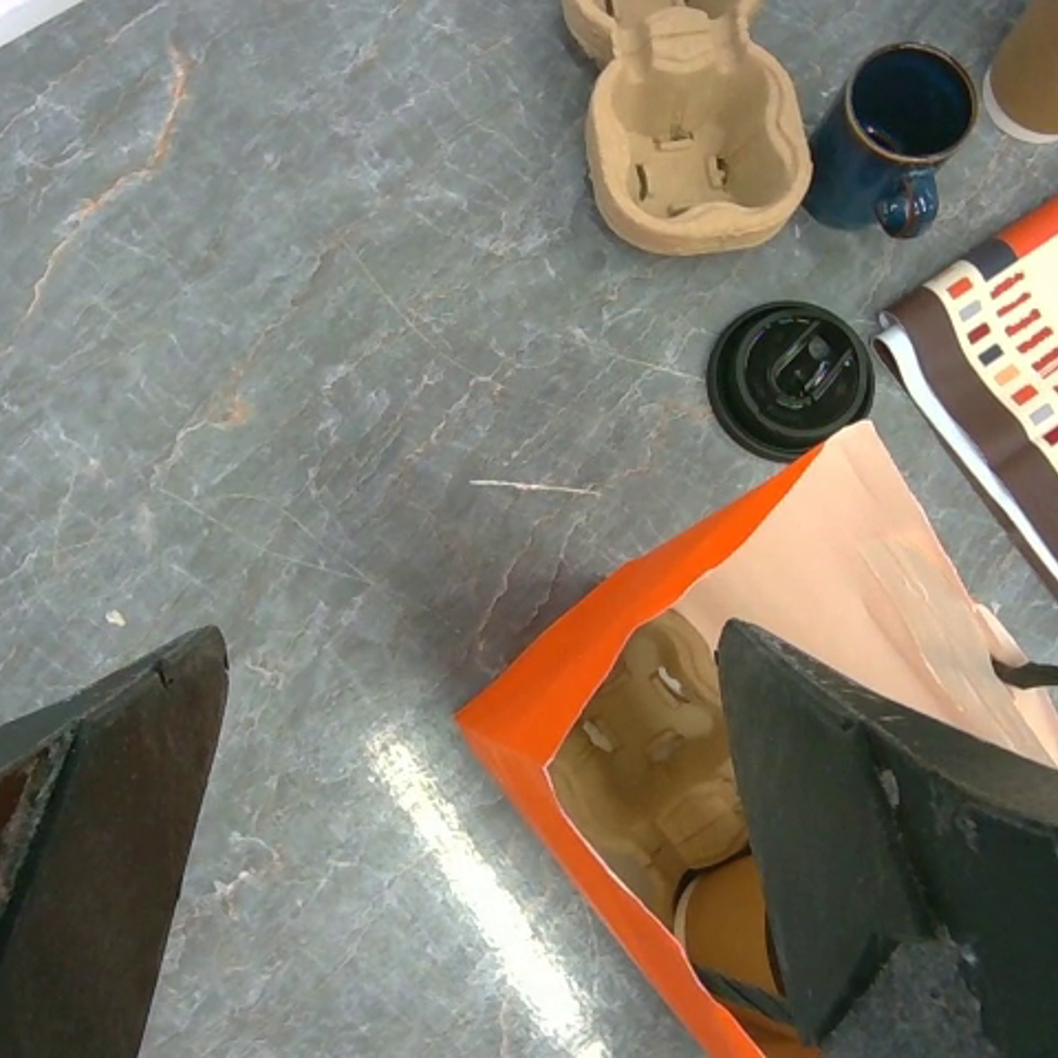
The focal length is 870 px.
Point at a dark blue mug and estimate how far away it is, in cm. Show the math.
Position in the image: (904, 109)
Edges: (827, 115), (941, 161)
Apparent span = sqrt((941 - 827)^2 + (161 - 115)^2) = 123 px
Real span: about 5.9 cm
Depth = focal length * real span / apparent span = 870 * 5.9 / 123 = 41.7 cm
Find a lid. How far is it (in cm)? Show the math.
Position in the image: (787, 369)
Edges: (717, 417), (855, 335)
Apparent span = sqrt((855 - 717)^2 + (417 - 335)^2) = 161 px
Real span: about 8.6 cm
Depth = focal length * real span / apparent span = 870 * 8.6 / 161 = 46.5 cm
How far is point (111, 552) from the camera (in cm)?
46.0
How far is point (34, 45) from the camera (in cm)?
50.1
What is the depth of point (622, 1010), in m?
0.427
